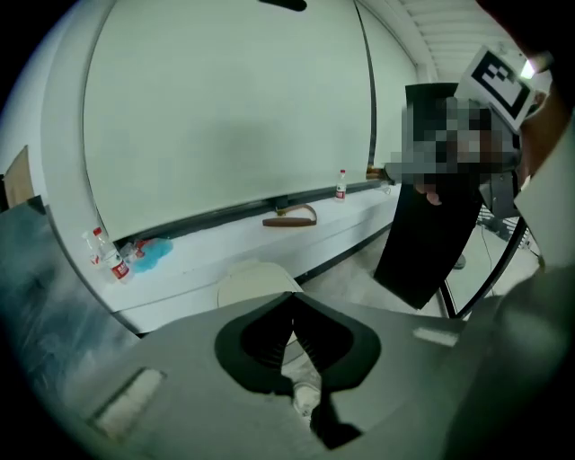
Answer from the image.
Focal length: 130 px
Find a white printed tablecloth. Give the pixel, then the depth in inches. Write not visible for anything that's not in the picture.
not visible
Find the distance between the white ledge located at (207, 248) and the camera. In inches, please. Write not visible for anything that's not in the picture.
19.7
